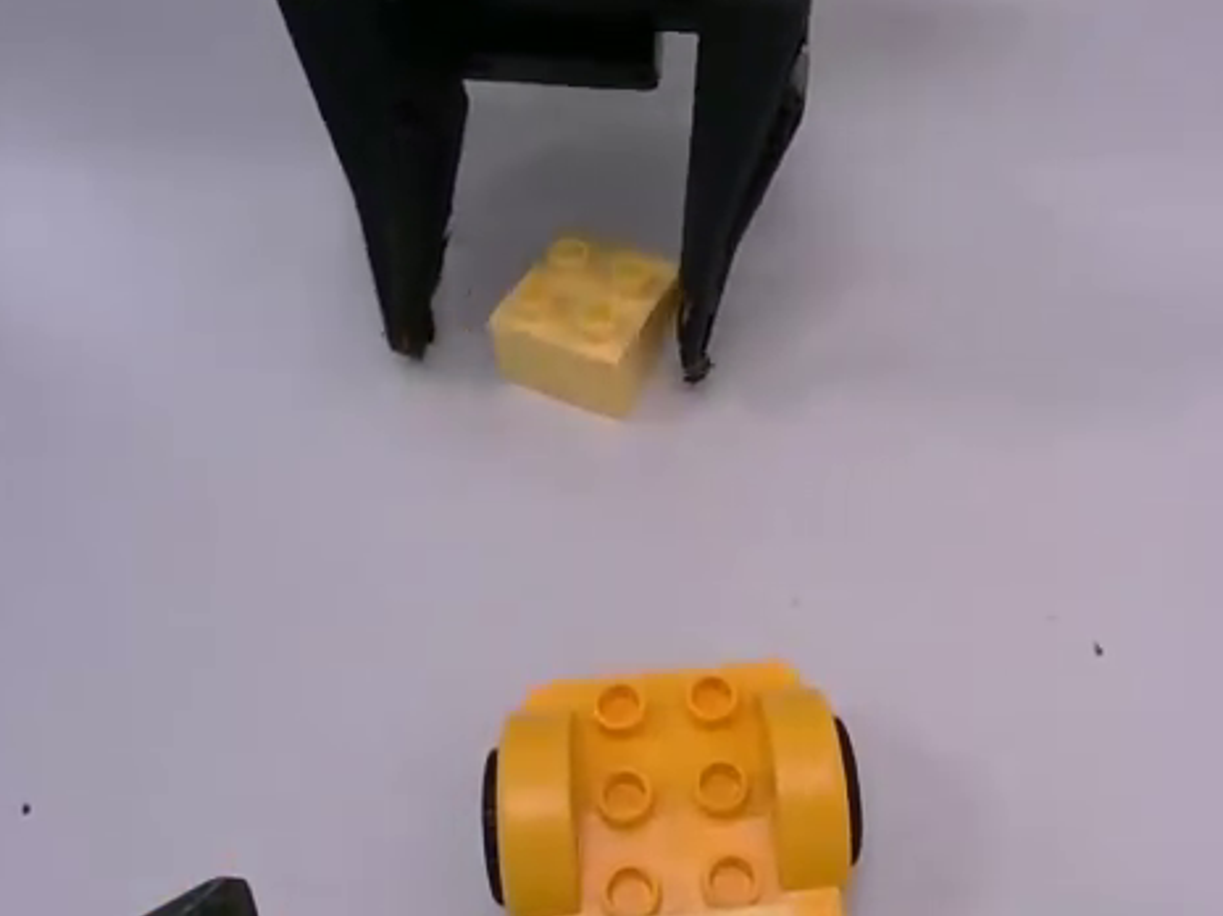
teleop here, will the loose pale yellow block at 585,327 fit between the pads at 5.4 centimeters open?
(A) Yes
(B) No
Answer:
A
